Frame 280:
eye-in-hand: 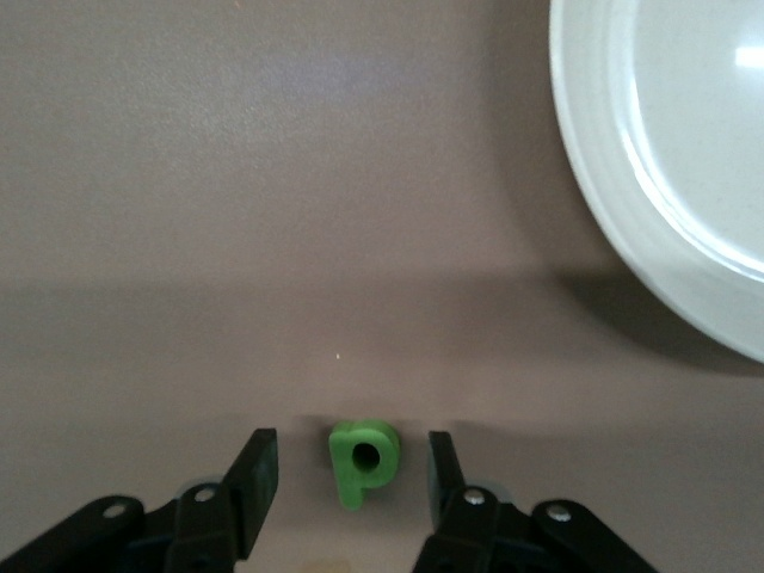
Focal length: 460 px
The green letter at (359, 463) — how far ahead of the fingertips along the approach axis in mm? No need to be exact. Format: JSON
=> {"answer_mm": 7}
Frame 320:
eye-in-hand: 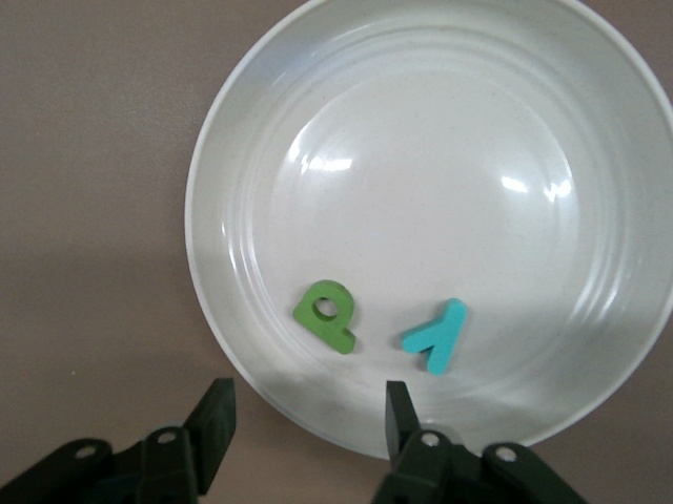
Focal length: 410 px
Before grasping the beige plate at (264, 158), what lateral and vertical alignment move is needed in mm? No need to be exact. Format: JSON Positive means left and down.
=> {"left_mm": 22, "down_mm": -100}
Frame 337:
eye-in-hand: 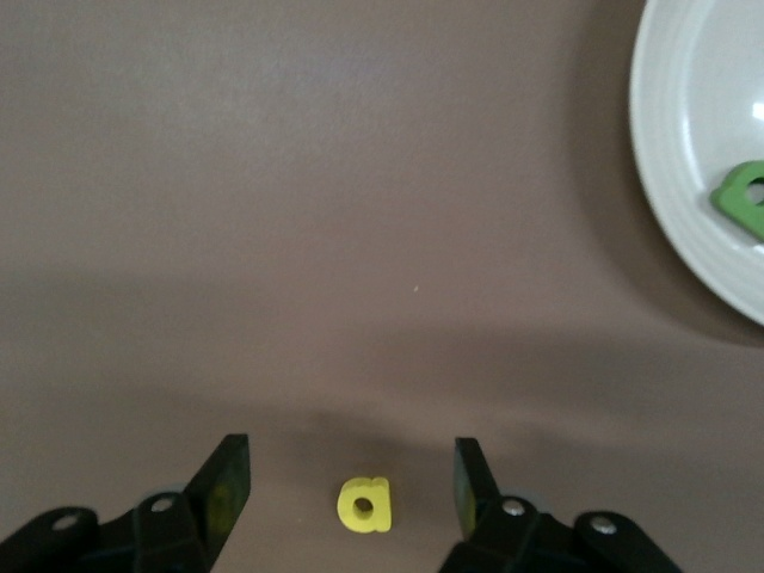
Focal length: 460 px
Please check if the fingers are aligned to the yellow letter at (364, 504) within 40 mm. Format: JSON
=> {"answer": false}
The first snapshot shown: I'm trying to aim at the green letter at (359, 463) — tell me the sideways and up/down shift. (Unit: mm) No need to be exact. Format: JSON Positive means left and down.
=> {"left_mm": -2, "down_mm": 6}
